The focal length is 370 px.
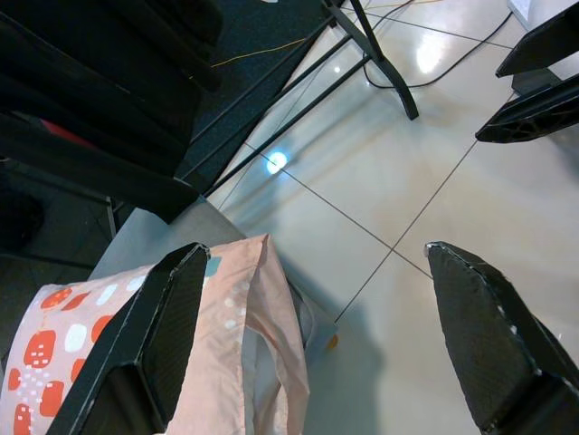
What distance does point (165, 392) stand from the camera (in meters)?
0.078

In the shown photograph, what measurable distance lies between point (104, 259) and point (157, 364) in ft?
2.852

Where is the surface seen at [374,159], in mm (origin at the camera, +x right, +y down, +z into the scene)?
(218, -141, 937)

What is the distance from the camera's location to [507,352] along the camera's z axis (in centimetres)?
7.2

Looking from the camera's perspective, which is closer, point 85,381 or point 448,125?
point 85,381

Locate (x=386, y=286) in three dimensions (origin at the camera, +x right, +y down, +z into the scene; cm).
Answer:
(22.4, 16.2, 83.7)

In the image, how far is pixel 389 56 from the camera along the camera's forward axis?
0.992 meters

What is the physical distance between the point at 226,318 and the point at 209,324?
0.023 meters

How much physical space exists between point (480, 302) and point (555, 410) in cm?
2.3

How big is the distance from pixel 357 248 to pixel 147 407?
829mm

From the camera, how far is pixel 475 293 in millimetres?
84

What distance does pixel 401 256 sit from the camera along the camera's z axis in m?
0.843

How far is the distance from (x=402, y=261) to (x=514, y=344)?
0.813 metres

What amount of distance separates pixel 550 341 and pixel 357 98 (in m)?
1.040

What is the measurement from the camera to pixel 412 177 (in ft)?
2.858

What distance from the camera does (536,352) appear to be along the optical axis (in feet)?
0.220

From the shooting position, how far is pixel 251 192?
3.629ft

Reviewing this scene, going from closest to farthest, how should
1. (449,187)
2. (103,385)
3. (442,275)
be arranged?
1. (103,385)
2. (442,275)
3. (449,187)

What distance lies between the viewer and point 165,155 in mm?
809

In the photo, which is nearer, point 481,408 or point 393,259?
point 481,408

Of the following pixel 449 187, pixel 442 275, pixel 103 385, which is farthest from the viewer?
pixel 449 187

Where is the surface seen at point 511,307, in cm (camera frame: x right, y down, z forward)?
(4.6, 1.9, 7.5)
